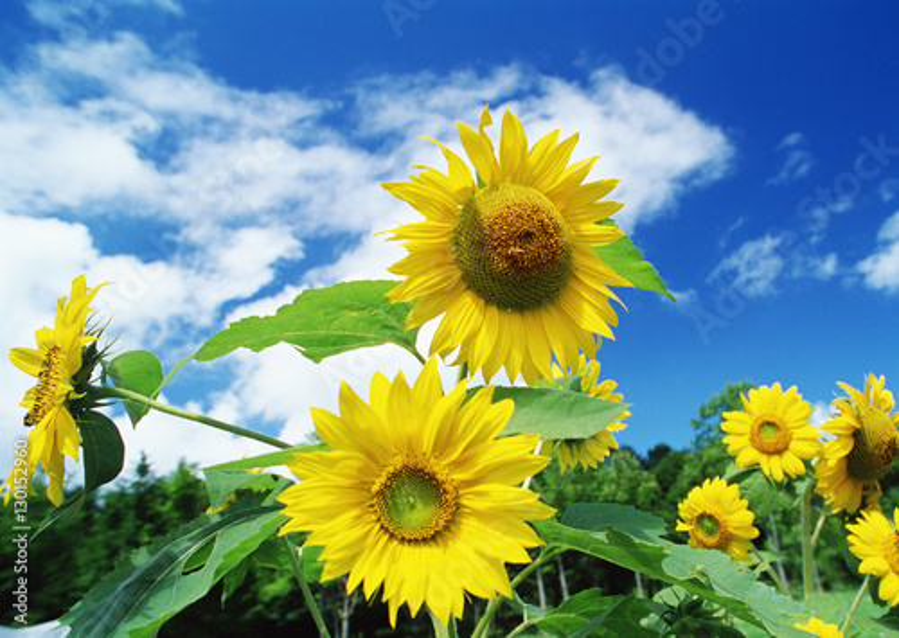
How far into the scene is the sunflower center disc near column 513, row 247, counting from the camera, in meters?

0.555 meters.

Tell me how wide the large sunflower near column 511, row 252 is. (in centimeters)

16.8 centimeters.

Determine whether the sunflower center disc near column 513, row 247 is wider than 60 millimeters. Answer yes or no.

Yes.

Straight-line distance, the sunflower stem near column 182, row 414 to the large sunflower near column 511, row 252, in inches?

8.6 inches.

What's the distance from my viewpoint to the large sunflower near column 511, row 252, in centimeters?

55.6 centimeters.

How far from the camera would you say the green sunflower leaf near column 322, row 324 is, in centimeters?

54.6 centimeters.

